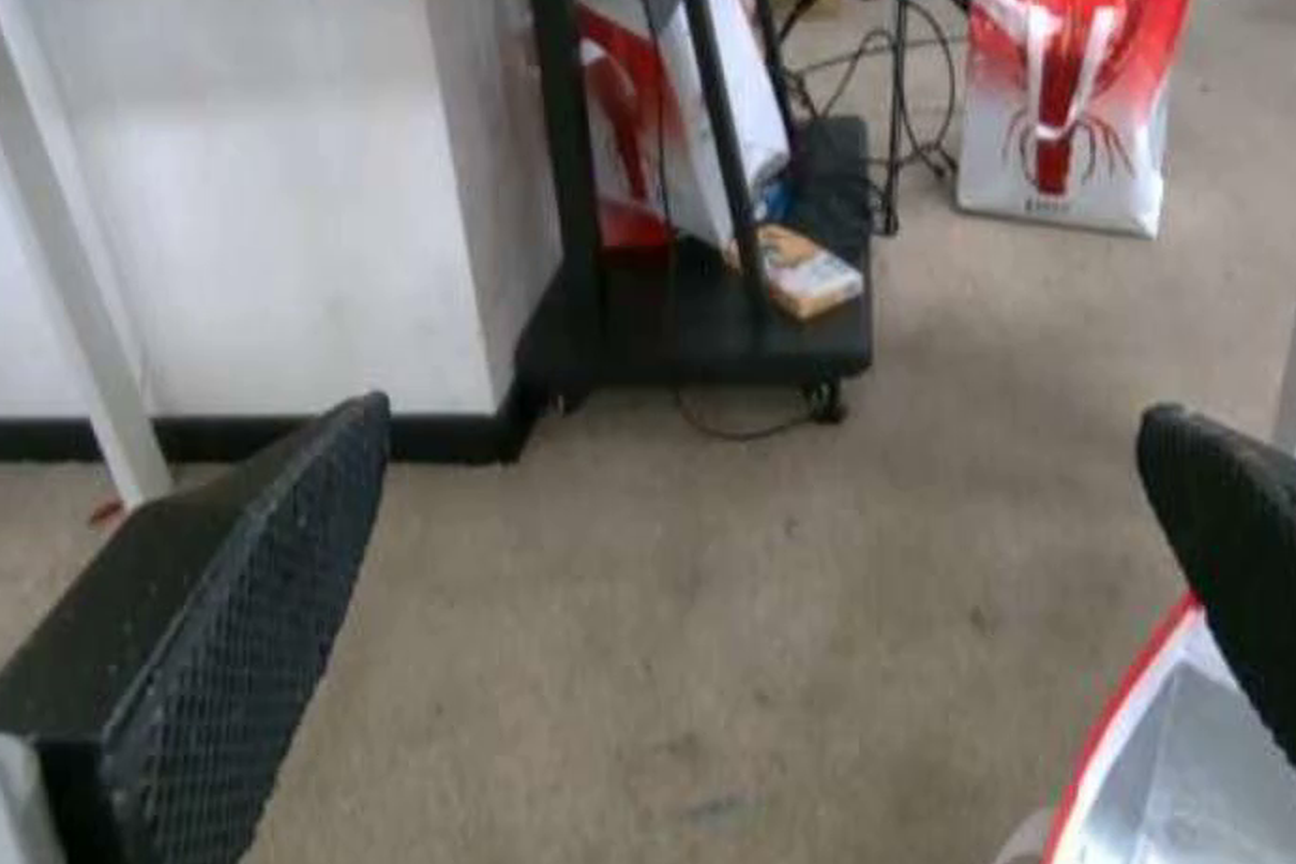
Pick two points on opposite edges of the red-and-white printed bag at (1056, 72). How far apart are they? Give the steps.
Physical size ≈ 27.1 cm
Edge pixels: (965, 60), (1169, 89)
Size in the image = √((1169 - 965)² + (89 - 60)²) = 206 px
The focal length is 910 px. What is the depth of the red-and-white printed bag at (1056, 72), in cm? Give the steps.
Depth = focal length × physical size / size in the image = 910 × 27.1 / 206 = 119.7 cm
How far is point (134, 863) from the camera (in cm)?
6.8
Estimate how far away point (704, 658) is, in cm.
79.1
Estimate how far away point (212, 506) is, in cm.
9.0
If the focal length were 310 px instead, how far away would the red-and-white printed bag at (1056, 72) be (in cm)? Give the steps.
Depth = focal length × physical size / size in the image = 310 × 27.1 / 206 = 40.8 cm
